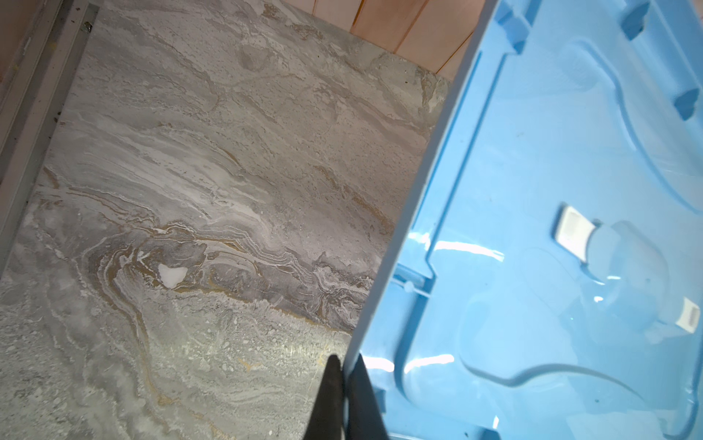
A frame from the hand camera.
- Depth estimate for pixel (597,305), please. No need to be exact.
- 0.14 m.
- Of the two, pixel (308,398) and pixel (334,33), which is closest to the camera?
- Pixel (308,398).
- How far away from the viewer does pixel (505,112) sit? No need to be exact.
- 0.11 m.
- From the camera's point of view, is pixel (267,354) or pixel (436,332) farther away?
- Pixel (267,354).
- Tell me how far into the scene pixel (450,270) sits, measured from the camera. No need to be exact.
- 0.11 m.
